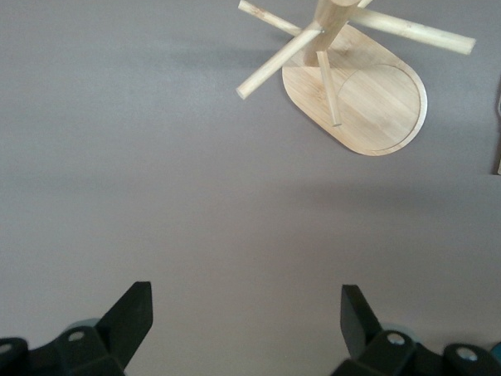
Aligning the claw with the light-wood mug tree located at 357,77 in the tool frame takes 14 centimetres to the right and 18 centimetres up.
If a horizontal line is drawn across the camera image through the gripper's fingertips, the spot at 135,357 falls below it.
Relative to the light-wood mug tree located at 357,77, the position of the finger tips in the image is lower.
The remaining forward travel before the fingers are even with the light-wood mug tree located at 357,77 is 30 centimetres.
